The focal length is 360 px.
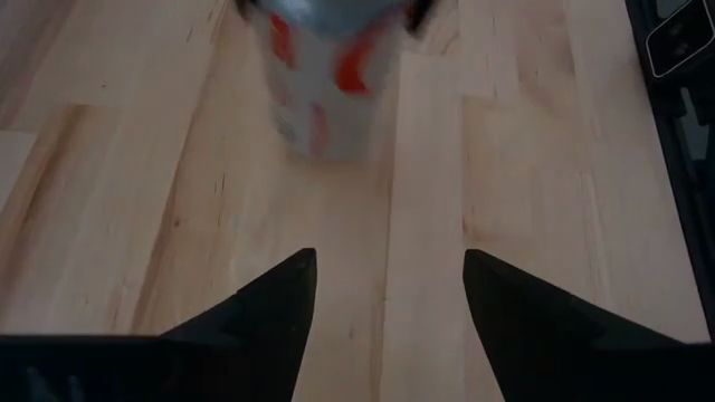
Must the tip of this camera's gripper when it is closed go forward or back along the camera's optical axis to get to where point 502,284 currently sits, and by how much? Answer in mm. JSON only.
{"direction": "back", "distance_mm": 27}

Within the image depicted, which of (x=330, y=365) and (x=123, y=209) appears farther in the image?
(x=123, y=209)

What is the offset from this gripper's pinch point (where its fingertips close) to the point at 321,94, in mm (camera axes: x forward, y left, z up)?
(50, 27, 68)

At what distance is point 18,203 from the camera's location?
0.700 feet

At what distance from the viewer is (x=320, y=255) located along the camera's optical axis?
215 mm

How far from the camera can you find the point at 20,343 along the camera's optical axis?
0.04m

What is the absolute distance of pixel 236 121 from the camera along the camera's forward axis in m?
0.24

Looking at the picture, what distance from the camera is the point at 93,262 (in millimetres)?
204

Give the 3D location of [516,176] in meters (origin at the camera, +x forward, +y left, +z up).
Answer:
(0.244, -0.106, 0.018)

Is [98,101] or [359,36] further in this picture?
[98,101]

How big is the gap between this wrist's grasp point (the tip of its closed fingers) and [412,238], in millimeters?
115

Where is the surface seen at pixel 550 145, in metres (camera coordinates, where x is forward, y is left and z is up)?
(0.254, -0.135, 0.041)

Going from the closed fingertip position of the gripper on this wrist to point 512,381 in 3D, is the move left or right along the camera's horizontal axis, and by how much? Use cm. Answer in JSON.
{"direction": "right", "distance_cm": 2.4}

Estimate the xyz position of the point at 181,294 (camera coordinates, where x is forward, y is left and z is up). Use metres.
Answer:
(0.202, 0.100, -0.050)

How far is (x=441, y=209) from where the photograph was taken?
23.1cm

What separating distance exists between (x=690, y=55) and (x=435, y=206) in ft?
0.68

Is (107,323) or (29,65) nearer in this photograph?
(107,323)

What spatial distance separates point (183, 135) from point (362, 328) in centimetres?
16.8

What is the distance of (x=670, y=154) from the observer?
10.09 inches

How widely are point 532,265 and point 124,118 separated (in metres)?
0.28

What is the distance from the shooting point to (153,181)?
0.22 metres

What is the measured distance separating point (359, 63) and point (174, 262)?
15.3 cm

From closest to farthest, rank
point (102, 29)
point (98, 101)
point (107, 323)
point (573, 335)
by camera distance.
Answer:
point (573, 335), point (107, 323), point (98, 101), point (102, 29)

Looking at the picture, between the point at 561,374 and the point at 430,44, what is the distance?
267 millimetres

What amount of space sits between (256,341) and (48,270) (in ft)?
0.69

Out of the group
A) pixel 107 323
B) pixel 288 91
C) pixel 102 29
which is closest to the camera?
pixel 288 91

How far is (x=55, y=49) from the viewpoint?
10.00 inches
